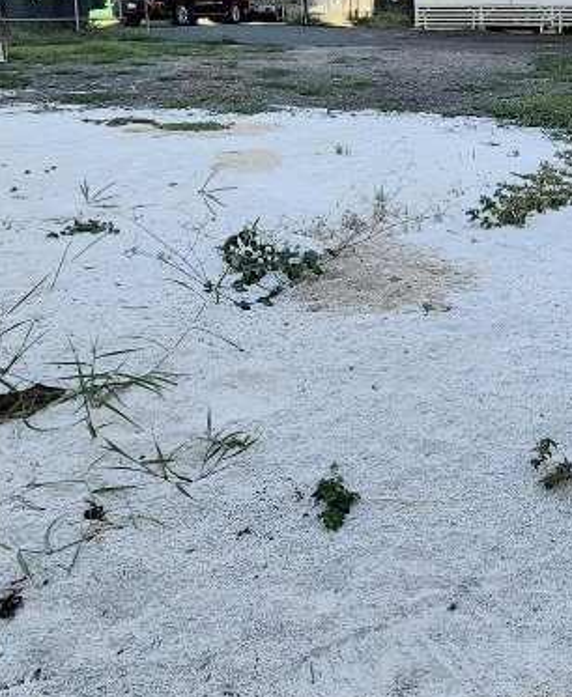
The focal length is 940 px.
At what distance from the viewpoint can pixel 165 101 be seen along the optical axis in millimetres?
8548

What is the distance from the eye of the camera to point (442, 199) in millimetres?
5002

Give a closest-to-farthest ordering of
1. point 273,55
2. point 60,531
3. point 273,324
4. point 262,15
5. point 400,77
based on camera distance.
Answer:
1. point 60,531
2. point 273,324
3. point 400,77
4. point 273,55
5. point 262,15

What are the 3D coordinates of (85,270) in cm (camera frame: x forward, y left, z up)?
(396, 81, 33)

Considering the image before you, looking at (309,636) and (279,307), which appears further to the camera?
(279,307)

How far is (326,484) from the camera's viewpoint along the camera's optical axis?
7.98 feet

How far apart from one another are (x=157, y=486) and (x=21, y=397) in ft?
2.15

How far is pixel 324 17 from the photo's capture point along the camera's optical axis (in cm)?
3178

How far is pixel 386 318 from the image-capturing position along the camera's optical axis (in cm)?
347

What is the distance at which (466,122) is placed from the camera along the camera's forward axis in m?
7.49

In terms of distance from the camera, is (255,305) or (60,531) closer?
(60,531)

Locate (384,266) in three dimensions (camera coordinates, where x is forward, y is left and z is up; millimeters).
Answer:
(3985, -420, 352)

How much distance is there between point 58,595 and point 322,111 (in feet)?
21.9

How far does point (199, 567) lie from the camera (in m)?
2.20

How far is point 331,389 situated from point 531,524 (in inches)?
34.8

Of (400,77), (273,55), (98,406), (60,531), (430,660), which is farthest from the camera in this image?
(273,55)

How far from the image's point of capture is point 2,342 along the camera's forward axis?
3.35m

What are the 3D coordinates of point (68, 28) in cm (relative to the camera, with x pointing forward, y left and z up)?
(1977, 445, 660)

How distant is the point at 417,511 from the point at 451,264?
1.85 metres

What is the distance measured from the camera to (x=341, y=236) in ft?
14.4

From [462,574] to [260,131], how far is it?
531 centimetres

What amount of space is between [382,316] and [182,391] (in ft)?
2.92
